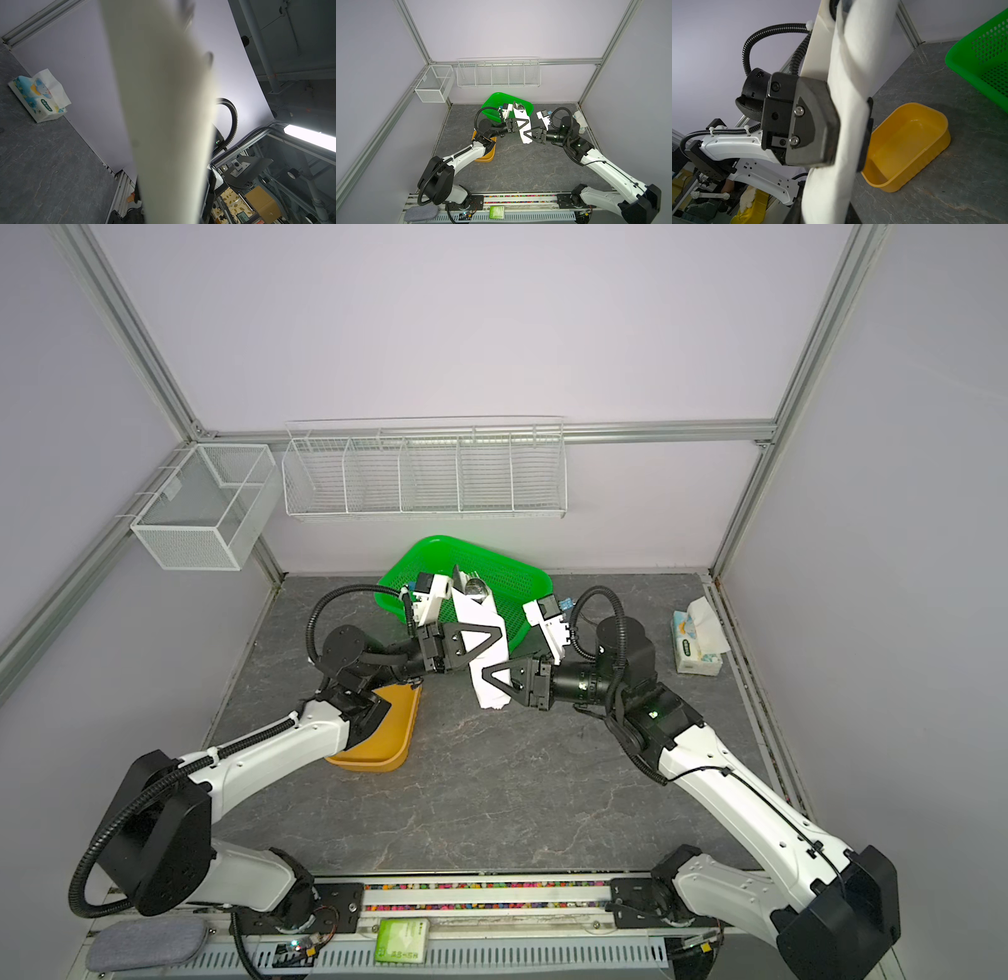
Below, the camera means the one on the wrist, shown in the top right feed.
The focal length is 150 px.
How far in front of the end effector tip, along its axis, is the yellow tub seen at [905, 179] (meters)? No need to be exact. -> approx. 0.21 m
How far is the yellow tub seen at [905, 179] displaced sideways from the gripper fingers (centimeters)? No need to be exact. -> right 21 cm
